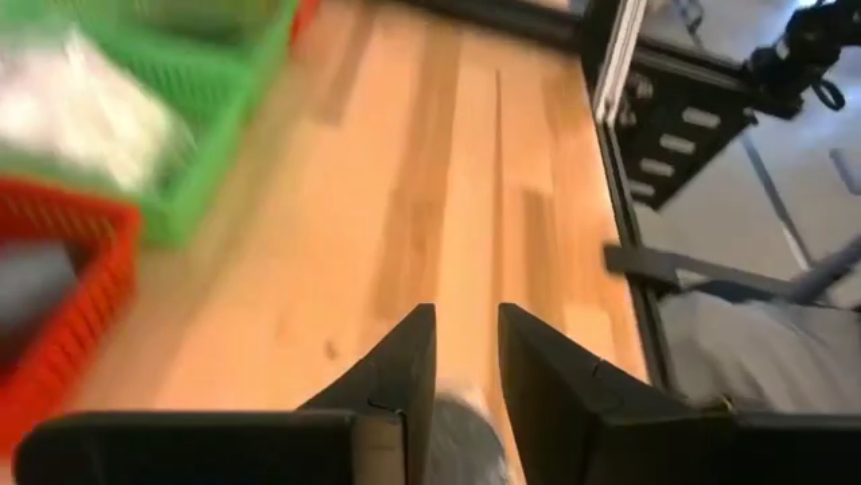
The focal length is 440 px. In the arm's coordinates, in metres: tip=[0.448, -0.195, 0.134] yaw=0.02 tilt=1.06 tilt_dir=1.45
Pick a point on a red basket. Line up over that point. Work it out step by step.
Red basket: at (46, 213)
Spot straight below the gripper: (389, 461)
Offset right in the image ~ -0.173 m
Offset up in the image ~ 0.083 m
Image right, in the arm's axes = (cos(yaw), sin(yaw)) = (cos(0.02), sin(0.02)) = (1.000, 0.020)
Image up, in the arm's axes = (-sin(yaw), cos(yaw)) = (-0.020, 1.000)
Move = offset right * image right + offset up * image up = -0.173 * (1.000, 0.020) + 0.083 * (-0.020, 1.000) = (-0.175, 0.080) m
Target = tip + move = (0.448, -0.195) + (-0.175, 0.080) = (0.273, -0.115) m
Length of the move = sqrt((-0.175)**2 + 0.080**2) = 0.192 m
Already lined up (within 0.02 m)? 0.192 >= 0.02, so no
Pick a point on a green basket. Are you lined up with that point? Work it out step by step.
Green basket: at (210, 81)
Spot straight below the gripper: (389, 461)
Offset right in the image ~ -0.135 m
Offset up in the image ~ 0.196 m
Image right, in the arm's axes = (cos(yaw), sin(yaw)) = (cos(0.02), sin(0.02)) = (1.000, 0.020)
Image up, in the arm's axes = (-sin(yaw), cos(yaw)) = (-0.020, 1.000)
Move = offset right * image right + offset up * image up = -0.135 * (1.000, 0.020) + 0.196 * (-0.020, 1.000) = (-0.139, 0.193) m
Target = tip + move = (0.448, -0.195) + (-0.139, 0.193) = (0.309, -0.002) m
Length of the move = sqrt((-0.139)**2 + 0.193**2) = 0.238 m
Lined up (within 0.02 m)? 0.238 >= 0.02, so no
